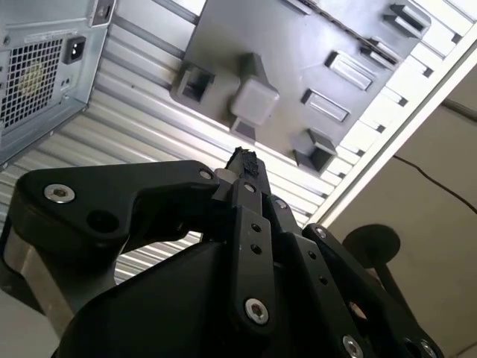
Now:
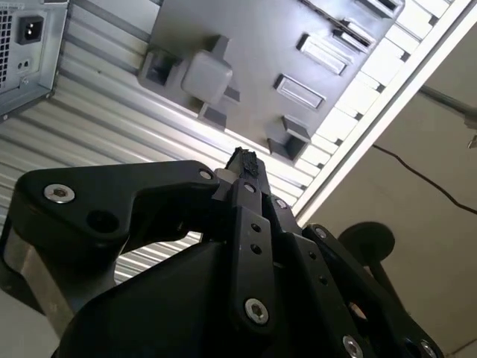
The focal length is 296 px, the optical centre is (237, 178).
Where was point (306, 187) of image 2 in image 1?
[327, 196]
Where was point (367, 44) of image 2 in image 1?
[394, 62]
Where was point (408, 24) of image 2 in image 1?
[433, 42]
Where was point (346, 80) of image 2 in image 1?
[372, 96]
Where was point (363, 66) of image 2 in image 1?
[388, 82]
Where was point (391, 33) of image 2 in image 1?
[416, 51]
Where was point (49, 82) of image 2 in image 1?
[85, 97]
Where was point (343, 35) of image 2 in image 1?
[372, 54]
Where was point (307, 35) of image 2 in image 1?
[336, 53]
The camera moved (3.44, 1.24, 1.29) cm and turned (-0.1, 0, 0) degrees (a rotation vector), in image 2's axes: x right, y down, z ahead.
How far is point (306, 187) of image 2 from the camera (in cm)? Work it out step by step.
Same point in image 1: (327, 196)
Lens distortion: small
Without the rotation = (327, 196) rotated by (0.1, 0, 0) degrees = (327, 195)
Disparity in x = 327 - 306 = 21 px
Pixels from centre = 327 - 237 = 90 px
Depth = (focal length * move right - pixels from centre * move ahead) / disparity = (296 * 3.44 - 90 * 1.29) / 21 = (1018.24 - 116.1) / 21 = 902.14 / 21 = 43.0 cm
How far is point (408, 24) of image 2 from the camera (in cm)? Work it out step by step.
Same point in image 1: (433, 42)
Lens distortion: small
Without the rotation = (433, 42) rotated by (0.1, 0, 0) degrees = (433, 41)
Disparity in x = 433 - 408 = 25 px
Pixels from centre = 433 - 237 = 196 px
Depth = (focal length * move right - pixels from centre * move ahead) / disparity = (296 * 3.44 - 196 * 1.29) / 25 = (1018.24 - 252.84) / 25 = 765.4 / 25 = 30.6 cm
